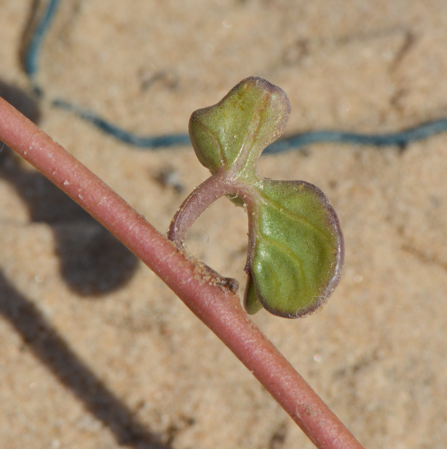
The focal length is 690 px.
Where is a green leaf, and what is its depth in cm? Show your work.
Position in the image: (269, 204)
Edges: (222, 98), (310, 312)
Apparent span = √((310 − 222)² + (312 − 98)²) = 231 px
Actual span ≈ 2.2 cm
Distance from the camera = focal length × actual span ÷ apparent span = 690 × 2.2 ÷ 231 = 6.6 cm
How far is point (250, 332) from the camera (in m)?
0.063
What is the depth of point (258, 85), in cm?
6.7
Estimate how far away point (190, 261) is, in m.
0.064
